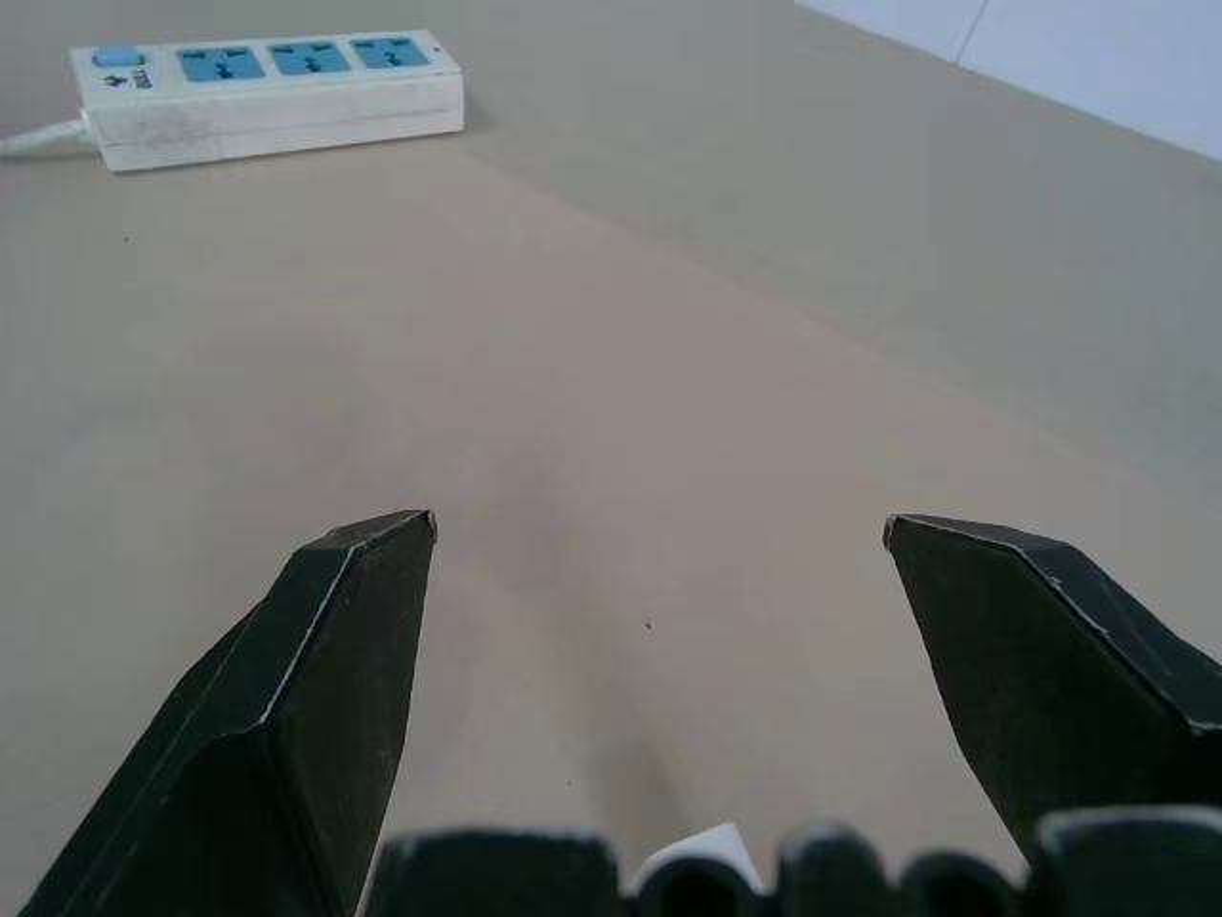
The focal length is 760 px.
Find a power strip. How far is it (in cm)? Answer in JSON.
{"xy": [205, 100], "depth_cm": 33.9}
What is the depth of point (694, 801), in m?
0.190
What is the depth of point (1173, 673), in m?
0.061
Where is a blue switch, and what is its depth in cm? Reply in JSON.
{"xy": [117, 56], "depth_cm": 34.1}
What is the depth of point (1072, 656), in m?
0.067
